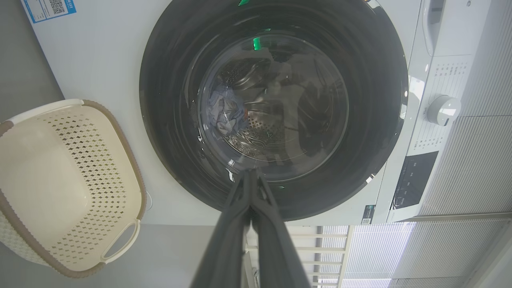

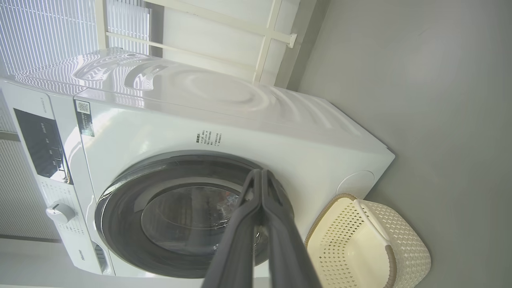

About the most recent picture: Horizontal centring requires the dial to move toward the right.
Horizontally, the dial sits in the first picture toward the right.
